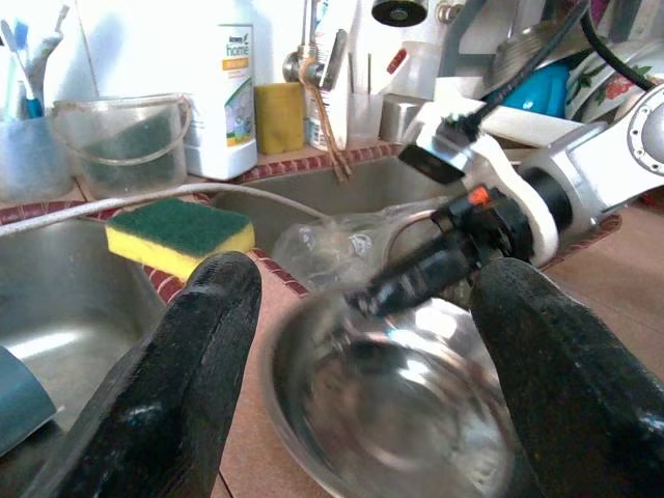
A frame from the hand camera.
### Please report the distance between the lens and the spot at pixel 578,250.
(A) 68.3 cm
(B) 38.0 cm
(B) 38.0 cm

### So how far is the spot at pixel 226,424 from the bowl located at 393,405?
(A) 32.3 cm
(B) 8.0 cm
(C) 16.1 cm
(D) 64.9 cm
(C) 16.1 cm

### What's the range from the camera to the spot at pixel 226,424?
(A) 7.8 cm
(B) 3.6 cm
(A) 7.8 cm

### Judge whether the spot at pixel 25,65 lies more than 71 cm away from the camera.
(A) No
(B) Yes
(A) No

